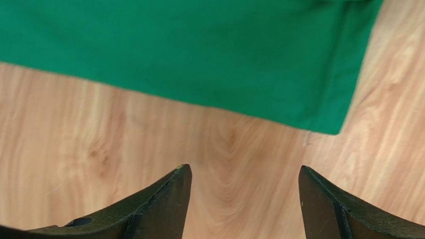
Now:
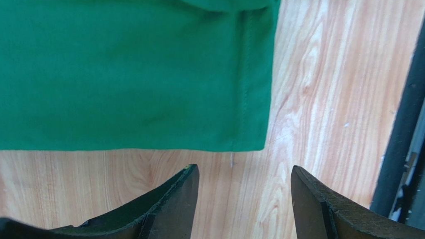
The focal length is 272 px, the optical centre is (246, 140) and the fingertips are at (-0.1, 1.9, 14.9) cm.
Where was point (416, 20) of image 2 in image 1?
out of view
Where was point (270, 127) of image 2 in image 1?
[348, 117]
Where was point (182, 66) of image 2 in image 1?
[281, 45]
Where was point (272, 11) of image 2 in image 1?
[376, 4]
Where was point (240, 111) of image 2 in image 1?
[325, 94]
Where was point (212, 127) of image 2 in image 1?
[296, 104]
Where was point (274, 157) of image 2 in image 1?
[347, 146]
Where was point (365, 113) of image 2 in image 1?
out of view
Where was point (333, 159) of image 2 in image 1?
[407, 162]
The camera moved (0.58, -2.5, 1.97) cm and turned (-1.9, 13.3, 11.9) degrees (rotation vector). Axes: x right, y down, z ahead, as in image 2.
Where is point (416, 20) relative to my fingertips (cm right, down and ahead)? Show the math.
Same point in image 1: out of view, so can't triangulate
Depth by eye ≈ 18.1 cm
Right of the camera ≈ 11.5 cm
Down from the camera ≈ -8.1 cm
From the fingertips = (right, down, depth) − fingertips = (11.5, -8.1, 18.1) − (-0.1, 1.9, 14.9) = (11.6, -10.0, 3.2) cm
Between the fingers? no
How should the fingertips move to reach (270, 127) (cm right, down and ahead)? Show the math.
Same point in image 1: (348, 117)
Lens distortion: small
Without the rotation = (348, 117) rotated by (1.9, -13.3, -11.9) degrees = (274, 96)
Disparity in y = 96 − 127 = -31 px
Pixels from centre = 96 − 140 = -44 px
Depth = (focal length × move down − pixels from centre × move ahead) ÷ disparity = (272 × (-2.5) − (-44) × 1.97) ÷ (-31) = (-680 − (-86.68)) ÷ (-31) = -593.32 ÷ (-31) = 19.1 cm
Right of the camera = (x − centre x) × depth ÷ focal length = (270 − 246) × 19.1 ÷ 272 = 1.7 cm
Down from the camera = (y − centre y) × depth ÷ focal length = (127 − 140) × 19.1 ÷ 272 = -0.9 cm
From the fingertips = (right, down, depth) − fingertips = (1.7, -0.9, 19.1) − (-0.1, 1.9, 14.9) = (1.8, -2.8, 4.2) cm
Between the fingers? no
